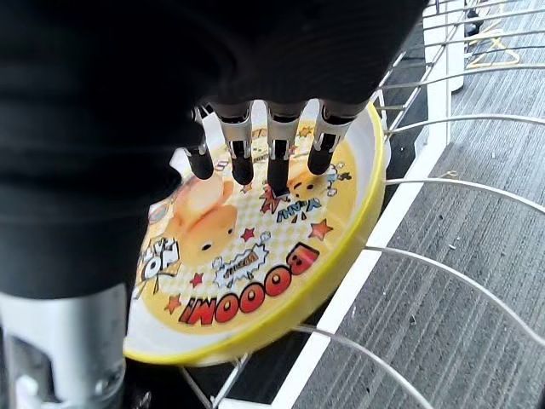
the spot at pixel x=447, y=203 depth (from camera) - 0.566 metres
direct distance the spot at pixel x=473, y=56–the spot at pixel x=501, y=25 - 0.154 metres
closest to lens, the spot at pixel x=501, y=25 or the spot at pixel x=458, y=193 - The spot at pixel x=458, y=193
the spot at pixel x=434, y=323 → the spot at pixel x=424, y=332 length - 0.024 metres
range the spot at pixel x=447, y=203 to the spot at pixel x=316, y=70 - 0.626 metres
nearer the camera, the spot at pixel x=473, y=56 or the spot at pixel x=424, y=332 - The spot at pixel x=424, y=332
